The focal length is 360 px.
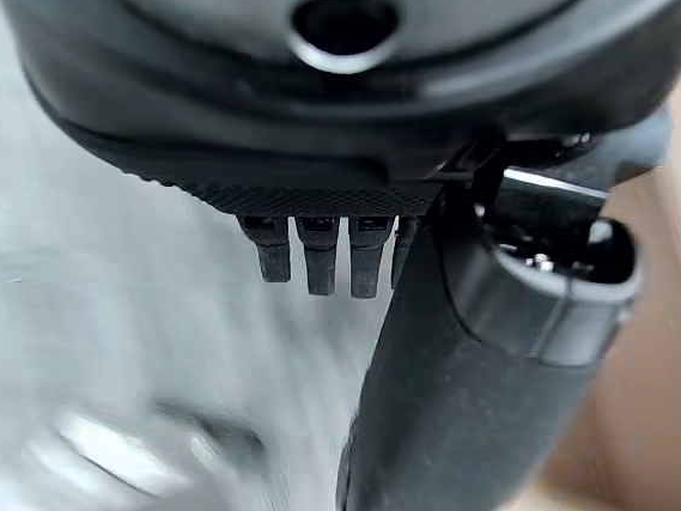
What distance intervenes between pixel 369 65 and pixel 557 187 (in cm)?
3.3

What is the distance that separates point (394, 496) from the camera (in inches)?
2.91

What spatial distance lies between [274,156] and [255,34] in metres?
0.02

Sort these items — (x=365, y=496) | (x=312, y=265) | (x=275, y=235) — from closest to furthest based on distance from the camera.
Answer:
(x=365, y=496) → (x=275, y=235) → (x=312, y=265)

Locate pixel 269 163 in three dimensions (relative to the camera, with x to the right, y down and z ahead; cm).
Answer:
(-1.2, -1.6, 6.4)

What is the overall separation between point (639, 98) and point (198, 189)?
7.9 centimetres

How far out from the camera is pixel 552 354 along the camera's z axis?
0.05 m

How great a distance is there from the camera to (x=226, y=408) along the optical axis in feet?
1.74

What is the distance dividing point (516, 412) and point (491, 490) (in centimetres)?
2.3

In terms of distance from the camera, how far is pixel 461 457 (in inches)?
2.57

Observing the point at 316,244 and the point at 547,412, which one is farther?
the point at 316,244

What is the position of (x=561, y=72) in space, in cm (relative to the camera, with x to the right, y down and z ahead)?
(2.8, -2.3, 4.7)

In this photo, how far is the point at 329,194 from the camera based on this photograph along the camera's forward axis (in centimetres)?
7.9

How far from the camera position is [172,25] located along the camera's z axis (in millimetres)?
48

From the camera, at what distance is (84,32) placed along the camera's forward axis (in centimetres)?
4.8

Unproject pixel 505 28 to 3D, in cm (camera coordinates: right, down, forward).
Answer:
(2.0, -2.8, 4.6)

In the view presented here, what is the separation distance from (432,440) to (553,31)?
0.07 metres

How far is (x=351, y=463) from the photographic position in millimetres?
85

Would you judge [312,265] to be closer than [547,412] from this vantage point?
No

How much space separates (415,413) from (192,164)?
0.199 ft

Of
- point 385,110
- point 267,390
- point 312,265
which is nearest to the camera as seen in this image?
point 385,110

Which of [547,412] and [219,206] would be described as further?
[219,206]

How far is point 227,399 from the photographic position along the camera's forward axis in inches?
21.19
